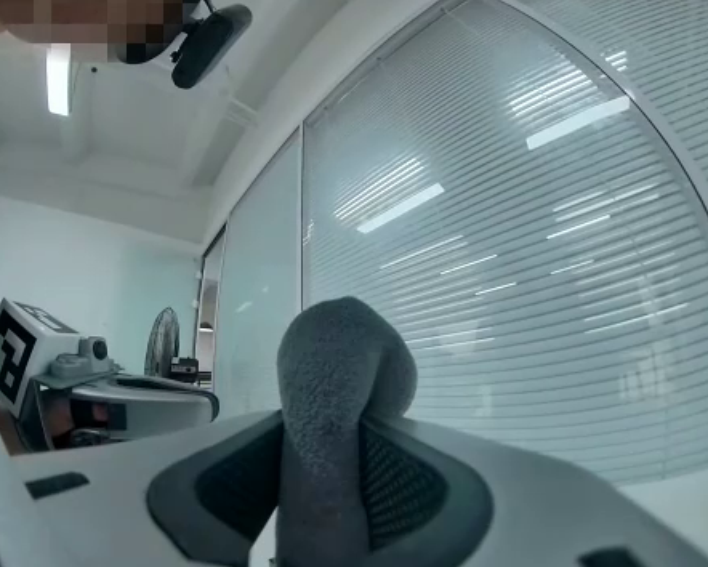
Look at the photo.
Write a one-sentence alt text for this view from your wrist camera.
A soft grey fabric item stands up between dark gripper fingers in a white room with a glass partition and horizontal blinds.
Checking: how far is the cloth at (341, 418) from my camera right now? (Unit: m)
It's about 0.09 m away.
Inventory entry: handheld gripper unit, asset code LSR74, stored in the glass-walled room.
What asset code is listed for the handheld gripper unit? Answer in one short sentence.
The asset code listed is LSR74.
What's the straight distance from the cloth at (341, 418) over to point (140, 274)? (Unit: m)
~2.68 m
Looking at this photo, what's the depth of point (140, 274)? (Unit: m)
1.80 m.
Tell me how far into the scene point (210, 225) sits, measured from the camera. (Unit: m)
Point (210, 225) sits about 2.27 m away.
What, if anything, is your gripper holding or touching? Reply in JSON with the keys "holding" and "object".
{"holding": true, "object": "soft grey fabric item"}
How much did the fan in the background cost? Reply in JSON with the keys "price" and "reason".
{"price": null, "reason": "I can't tell what the fan cost from a photo."}
